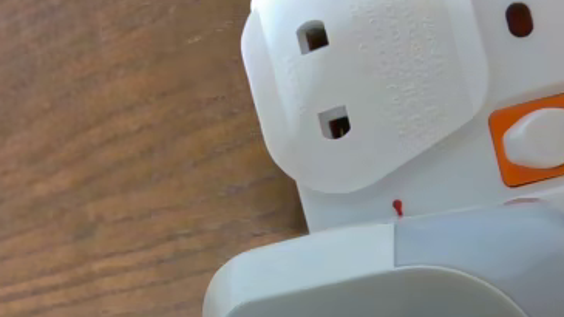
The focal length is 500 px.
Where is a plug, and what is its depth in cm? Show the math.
Pixel: (365, 56)
Endpoints: (253, 94), (479, 35)
Size in pixels = sqrt((479 - 253)^2 + (94 - 35)^2) = 234 px
Physical size ≈ 4.6 cm
Distance = focal length * physical size / size in pixels = 500 * 4.6 / 234 = 9.8 cm
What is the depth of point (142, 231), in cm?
15.2
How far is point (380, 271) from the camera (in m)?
0.075
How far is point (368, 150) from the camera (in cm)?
10.0
